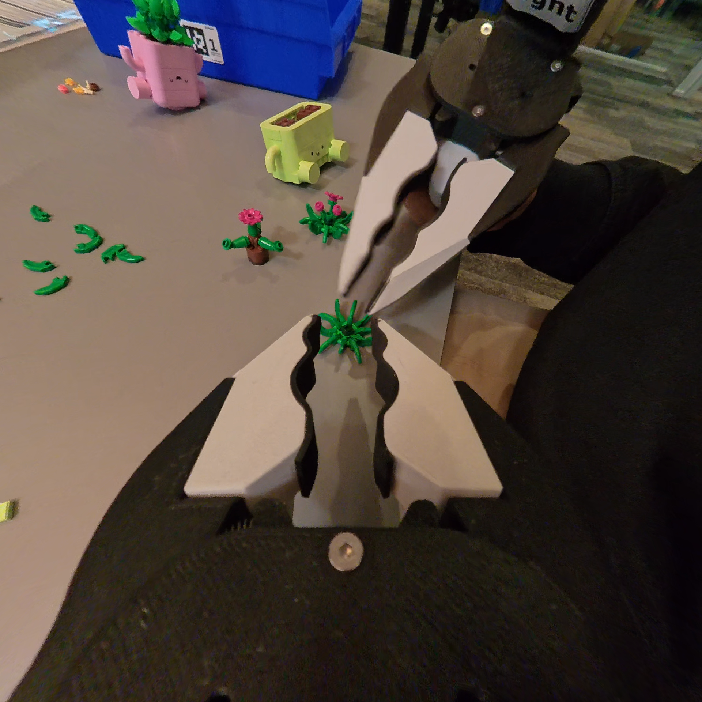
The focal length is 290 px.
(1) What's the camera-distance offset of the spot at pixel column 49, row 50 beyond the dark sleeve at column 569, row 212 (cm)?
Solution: About 10.7 cm
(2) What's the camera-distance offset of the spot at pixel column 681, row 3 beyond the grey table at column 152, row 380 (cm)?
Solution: About 307.0 cm
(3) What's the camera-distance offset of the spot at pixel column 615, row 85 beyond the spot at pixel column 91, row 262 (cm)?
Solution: About 219.4 cm
